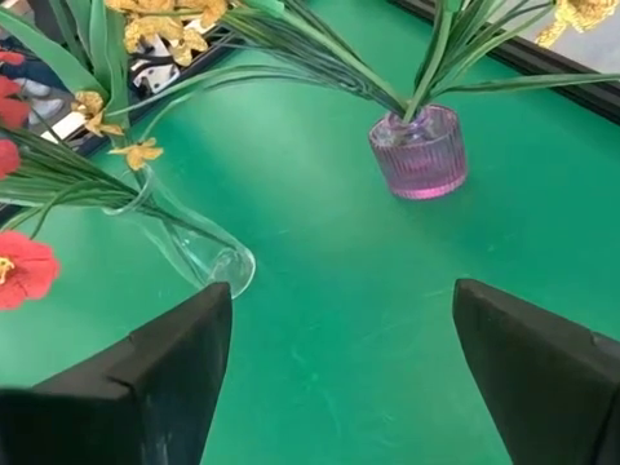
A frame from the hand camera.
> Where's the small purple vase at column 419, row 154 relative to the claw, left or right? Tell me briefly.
I'm going with right.
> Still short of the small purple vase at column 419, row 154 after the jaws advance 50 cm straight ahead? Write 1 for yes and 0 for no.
0
